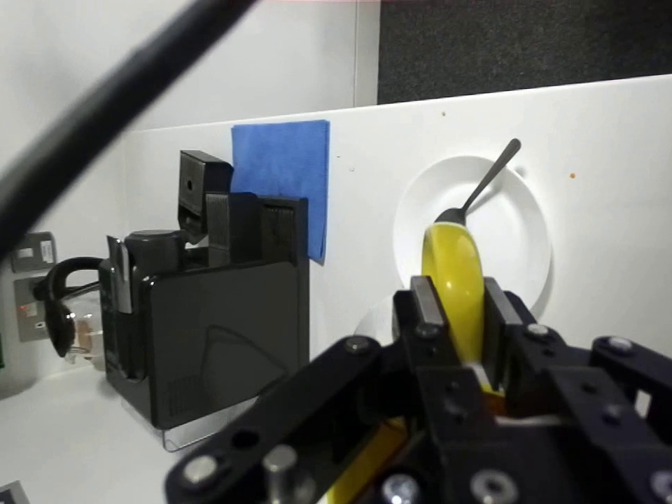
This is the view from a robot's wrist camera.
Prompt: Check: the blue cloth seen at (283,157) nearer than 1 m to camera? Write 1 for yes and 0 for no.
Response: 1

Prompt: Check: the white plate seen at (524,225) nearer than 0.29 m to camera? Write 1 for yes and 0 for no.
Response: 0

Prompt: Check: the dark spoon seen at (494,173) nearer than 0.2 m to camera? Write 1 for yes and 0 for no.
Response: 0

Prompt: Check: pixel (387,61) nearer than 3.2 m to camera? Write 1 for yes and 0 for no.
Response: 1

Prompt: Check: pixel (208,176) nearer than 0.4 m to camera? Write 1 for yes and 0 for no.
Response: 0

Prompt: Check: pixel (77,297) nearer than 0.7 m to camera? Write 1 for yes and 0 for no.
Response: 0

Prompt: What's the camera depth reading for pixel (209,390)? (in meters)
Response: Roughly 0.619 m.

